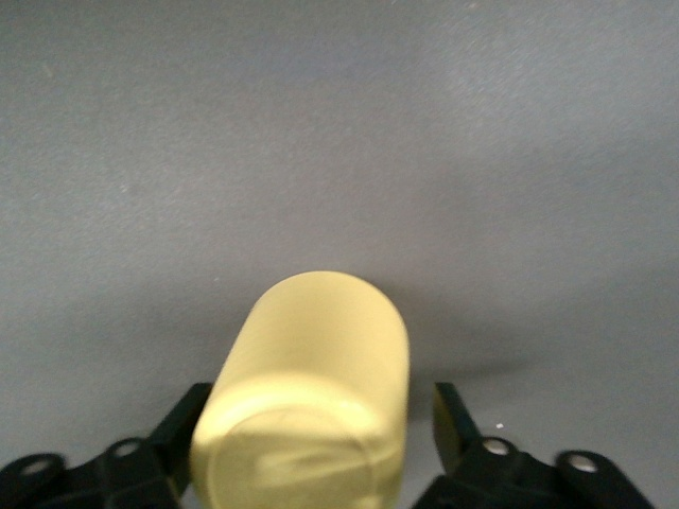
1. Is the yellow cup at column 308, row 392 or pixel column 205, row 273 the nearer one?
the yellow cup at column 308, row 392
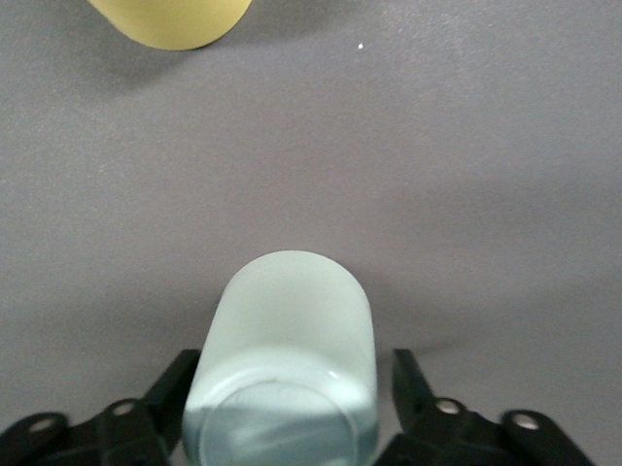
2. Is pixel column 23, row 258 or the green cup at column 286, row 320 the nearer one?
the green cup at column 286, row 320
